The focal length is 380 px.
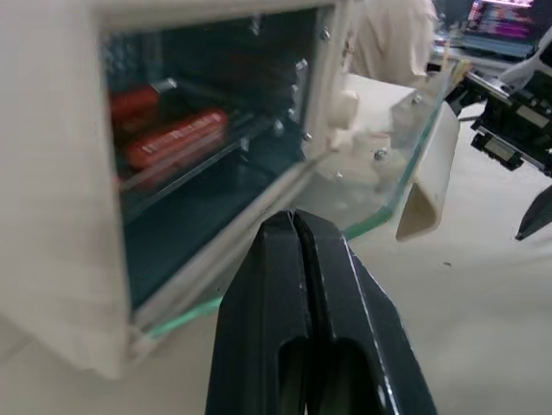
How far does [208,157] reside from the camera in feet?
0.977

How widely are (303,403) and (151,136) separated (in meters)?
0.231

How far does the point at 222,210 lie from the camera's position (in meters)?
0.295

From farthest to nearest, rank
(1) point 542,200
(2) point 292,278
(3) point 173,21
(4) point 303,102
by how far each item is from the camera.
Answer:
(4) point 303,102, (1) point 542,200, (3) point 173,21, (2) point 292,278

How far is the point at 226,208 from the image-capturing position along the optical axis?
0.298m

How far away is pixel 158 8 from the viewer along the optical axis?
0.126 m

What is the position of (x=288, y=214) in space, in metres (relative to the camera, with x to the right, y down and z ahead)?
(0.003, 0.002, 0.093)

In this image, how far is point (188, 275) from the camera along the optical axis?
22.4 centimetres

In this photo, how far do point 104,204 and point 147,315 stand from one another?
8.5 cm

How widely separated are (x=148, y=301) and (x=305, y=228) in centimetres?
15.4

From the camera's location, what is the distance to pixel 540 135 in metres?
0.257

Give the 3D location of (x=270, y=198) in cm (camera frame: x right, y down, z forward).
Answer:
(-0.4, -0.7, 30.1)

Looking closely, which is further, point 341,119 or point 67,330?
point 341,119

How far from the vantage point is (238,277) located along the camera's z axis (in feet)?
0.241

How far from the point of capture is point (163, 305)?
0.205 meters

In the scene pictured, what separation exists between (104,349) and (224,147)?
0.183m

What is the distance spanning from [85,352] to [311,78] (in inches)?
10.52

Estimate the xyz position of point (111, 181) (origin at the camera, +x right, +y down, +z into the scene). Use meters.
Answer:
(-0.059, -0.009, 0.133)

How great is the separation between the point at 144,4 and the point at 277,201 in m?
0.204

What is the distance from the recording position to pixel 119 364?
18.0 centimetres

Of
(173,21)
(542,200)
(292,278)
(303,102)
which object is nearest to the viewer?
(292,278)

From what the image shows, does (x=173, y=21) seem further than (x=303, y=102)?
No
